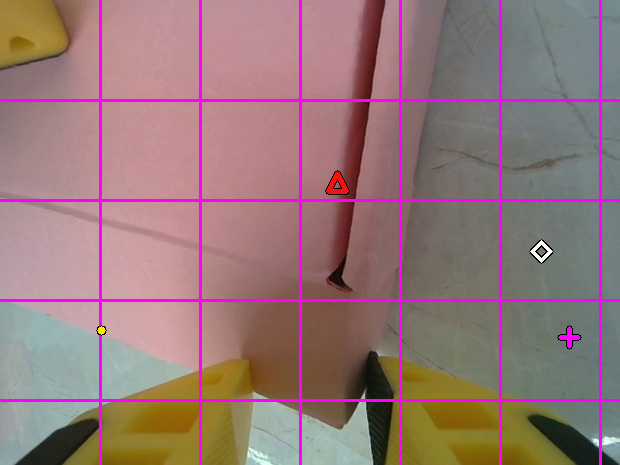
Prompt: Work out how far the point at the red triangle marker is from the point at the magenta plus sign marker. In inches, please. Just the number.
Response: 2.7

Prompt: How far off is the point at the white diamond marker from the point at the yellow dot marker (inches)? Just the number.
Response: 4.8

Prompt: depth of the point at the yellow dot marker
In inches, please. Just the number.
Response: 4.4

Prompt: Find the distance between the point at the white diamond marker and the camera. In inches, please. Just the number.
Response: 3.5

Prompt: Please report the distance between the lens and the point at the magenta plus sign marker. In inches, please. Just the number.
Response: 3.5

